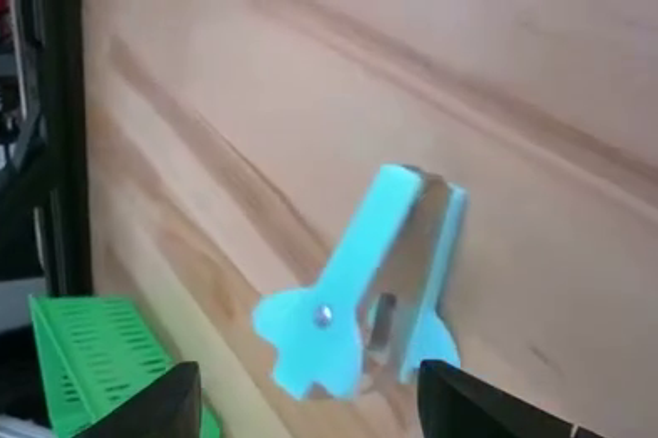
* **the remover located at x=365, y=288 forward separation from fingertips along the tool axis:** 1.2cm
